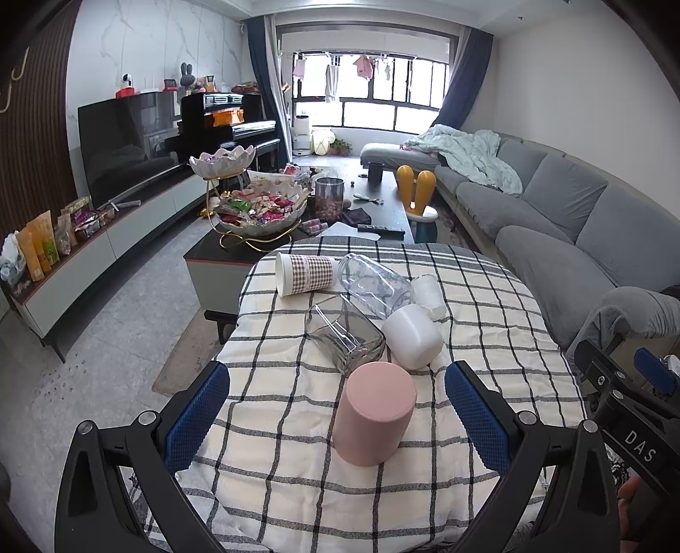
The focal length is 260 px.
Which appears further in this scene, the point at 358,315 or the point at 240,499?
the point at 358,315

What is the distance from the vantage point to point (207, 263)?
0.692m

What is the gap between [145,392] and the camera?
0.728m

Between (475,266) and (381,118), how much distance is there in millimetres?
4537

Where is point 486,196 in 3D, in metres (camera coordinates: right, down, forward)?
(0.888, -0.552, 1.312)

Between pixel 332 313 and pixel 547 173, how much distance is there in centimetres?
199.1

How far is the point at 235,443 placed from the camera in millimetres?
237

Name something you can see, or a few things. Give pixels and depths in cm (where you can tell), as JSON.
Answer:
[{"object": "checked tablecloth", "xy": [297, 425], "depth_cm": 26.3}, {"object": "square glass tumbler", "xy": [344, 334]}]

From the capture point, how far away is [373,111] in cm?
383.3

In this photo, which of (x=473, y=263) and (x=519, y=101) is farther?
(x=519, y=101)

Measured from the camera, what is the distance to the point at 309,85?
3.470 metres

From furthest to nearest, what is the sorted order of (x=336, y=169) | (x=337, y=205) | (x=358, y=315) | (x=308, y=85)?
(x=308, y=85) > (x=336, y=169) > (x=337, y=205) > (x=358, y=315)

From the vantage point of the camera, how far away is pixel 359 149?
14.054ft

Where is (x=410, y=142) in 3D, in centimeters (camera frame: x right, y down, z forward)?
(81.6, -165.2, 253.2)

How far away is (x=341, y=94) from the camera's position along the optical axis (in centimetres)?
362.8

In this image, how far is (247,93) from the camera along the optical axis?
2.454 m

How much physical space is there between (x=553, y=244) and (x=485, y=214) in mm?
430

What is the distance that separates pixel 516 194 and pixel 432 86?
11.006 feet
